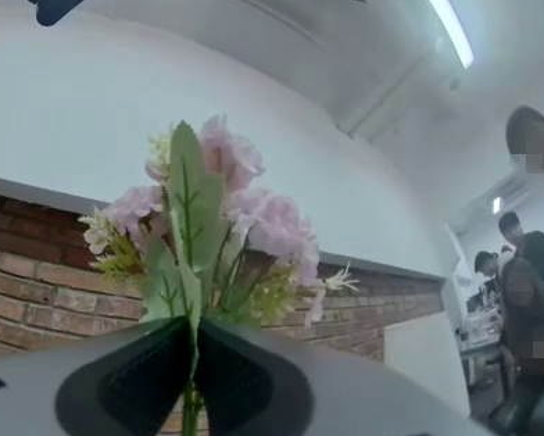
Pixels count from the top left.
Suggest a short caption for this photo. A robotic-style gripper holds up a pink bouquet indoors.
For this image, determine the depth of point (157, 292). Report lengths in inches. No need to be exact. Point (157, 292) sits about 4 in away.
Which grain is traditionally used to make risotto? Short-grain rice, such as arborio
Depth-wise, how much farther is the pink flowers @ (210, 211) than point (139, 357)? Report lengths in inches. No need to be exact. 2 in more distance.
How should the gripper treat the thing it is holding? Grip the stems gently and avoid crushing the petals or leaves.
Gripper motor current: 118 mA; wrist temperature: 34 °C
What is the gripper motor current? The gripper motor current is 118 mA.
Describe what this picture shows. A black two-fingered gripper holds a bunch of pale pink flowers with green leaves in front of a white and brick wall, with people in the background at the right.
